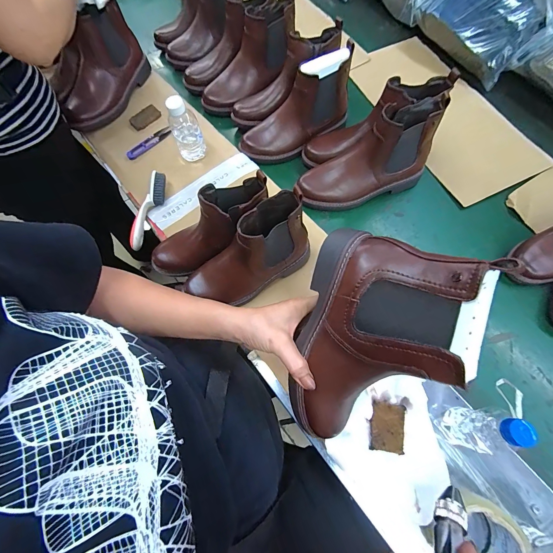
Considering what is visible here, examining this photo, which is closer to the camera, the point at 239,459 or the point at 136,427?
the point at 136,427

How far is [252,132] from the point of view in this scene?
679 mm

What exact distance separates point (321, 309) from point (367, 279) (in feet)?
0.20

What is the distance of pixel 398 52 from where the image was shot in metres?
0.81

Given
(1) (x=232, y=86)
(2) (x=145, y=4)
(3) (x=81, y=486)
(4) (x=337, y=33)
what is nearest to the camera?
(3) (x=81, y=486)

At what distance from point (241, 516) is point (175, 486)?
136 millimetres

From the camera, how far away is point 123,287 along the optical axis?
0.36 m

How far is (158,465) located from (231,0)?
0.87m

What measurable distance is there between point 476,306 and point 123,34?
0.90m

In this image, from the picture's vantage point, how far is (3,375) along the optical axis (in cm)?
17.2

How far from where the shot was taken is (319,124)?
658 mm

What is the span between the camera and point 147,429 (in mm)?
214

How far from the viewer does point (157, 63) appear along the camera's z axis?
33.65 inches

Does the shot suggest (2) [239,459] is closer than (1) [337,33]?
Yes

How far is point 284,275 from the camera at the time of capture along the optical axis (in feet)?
1.78

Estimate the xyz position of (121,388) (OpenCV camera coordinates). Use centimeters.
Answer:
(-11.1, 8.0, 21.3)

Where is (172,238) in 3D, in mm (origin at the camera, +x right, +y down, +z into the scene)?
(-193, -71, 554)

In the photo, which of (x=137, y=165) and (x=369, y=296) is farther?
(x=137, y=165)

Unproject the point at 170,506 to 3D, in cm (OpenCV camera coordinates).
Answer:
(-7.3, 15.7, 20.4)

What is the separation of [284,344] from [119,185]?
0.56 metres

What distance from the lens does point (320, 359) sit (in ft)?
1.05

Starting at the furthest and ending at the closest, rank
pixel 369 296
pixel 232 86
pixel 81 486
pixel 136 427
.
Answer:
pixel 232 86, pixel 369 296, pixel 136 427, pixel 81 486

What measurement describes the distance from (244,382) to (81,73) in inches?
29.00
